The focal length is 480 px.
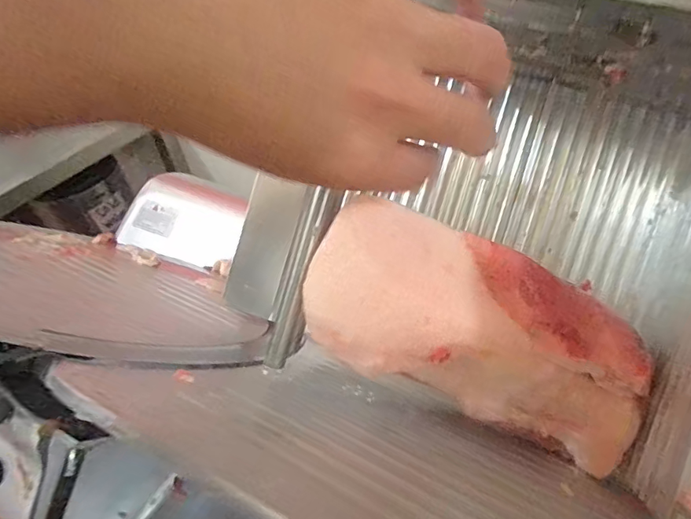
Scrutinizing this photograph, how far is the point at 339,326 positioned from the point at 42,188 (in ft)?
3.317

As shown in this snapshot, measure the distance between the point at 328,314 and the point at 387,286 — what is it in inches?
1.37

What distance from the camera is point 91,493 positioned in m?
0.402

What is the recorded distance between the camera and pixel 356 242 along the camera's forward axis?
253 millimetres

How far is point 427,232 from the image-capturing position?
0.263 m

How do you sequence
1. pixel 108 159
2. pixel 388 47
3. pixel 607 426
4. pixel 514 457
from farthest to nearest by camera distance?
1. pixel 108 159
2. pixel 514 457
3. pixel 607 426
4. pixel 388 47

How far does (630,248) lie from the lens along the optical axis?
30.8 centimetres

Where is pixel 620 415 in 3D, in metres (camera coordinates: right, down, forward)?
(0.155, 0.088, 0.260)

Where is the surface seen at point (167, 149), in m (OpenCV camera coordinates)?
(-0.424, -0.265, 1.185)

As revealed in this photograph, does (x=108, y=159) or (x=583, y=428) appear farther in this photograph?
(x=108, y=159)

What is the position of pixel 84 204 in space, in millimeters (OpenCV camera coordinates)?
(-626, -132, 1205)

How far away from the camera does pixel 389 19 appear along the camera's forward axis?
0.150 meters

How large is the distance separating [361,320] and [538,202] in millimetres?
159

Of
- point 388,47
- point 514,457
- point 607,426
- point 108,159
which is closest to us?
point 388,47

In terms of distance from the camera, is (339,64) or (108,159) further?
(108,159)

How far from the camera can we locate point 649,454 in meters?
0.247

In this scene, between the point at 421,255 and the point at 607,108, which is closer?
the point at 421,255

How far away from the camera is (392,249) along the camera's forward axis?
25.3 centimetres

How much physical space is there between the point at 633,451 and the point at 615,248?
0.127 metres

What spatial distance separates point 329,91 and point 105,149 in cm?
110.9

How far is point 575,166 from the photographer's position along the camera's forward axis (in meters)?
0.314

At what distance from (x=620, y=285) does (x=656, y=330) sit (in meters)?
0.038

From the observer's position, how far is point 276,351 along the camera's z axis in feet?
0.891
